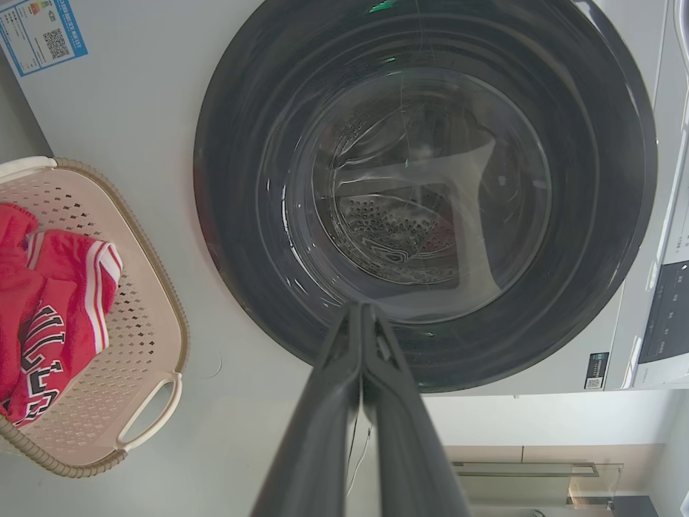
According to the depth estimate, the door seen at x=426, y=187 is 42 cm from the camera.
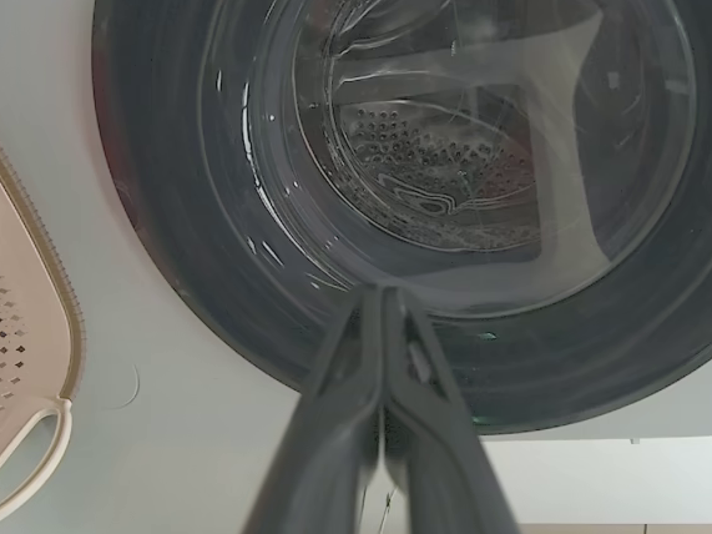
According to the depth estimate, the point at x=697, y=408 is 48 cm from the camera.
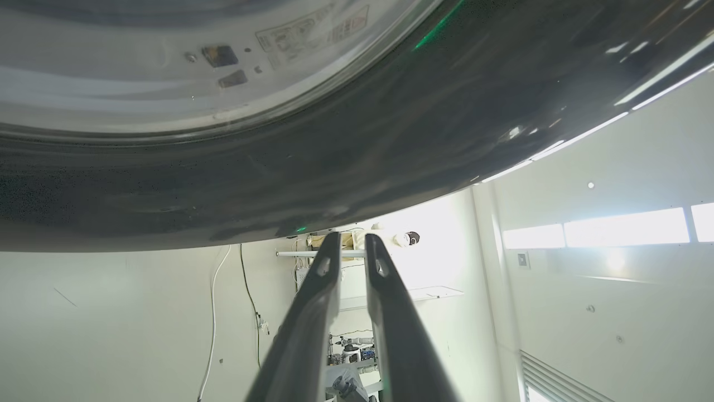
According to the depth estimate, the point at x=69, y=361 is 47 cm from the camera.
